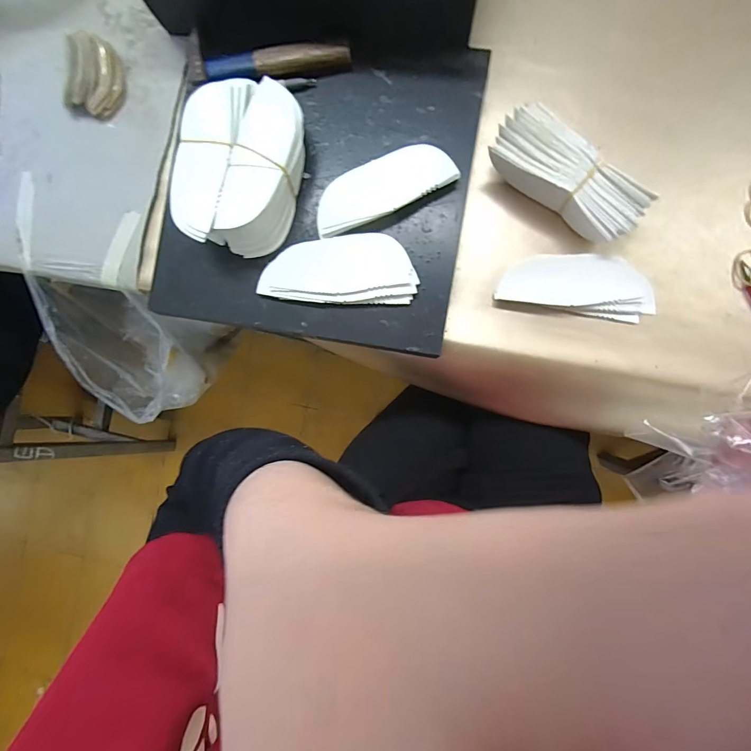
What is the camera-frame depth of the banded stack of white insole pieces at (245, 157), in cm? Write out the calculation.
Edge pixels: (243, 79), (244, 258)
Physical span parallel to the image plane ≈ 16.8 cm
Span in the image = √((244 − 243)² + (258 − 79)²) = 179 px
Focal length ≈ 400 px
Depth = focal length × physical span / span in the image = 400 × 16.8 / 179 = 37.5 cm
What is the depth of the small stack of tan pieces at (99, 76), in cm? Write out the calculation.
Edge pixels: (94, 34), (94, 119)
Physical span parallel to the image plane ≈ 9.1 cm
Span in the image = 119 − 34 = 85 px
Depth = focal length × physical span / span in the image = 400 × 9.1 / 85 = 42.8 cm
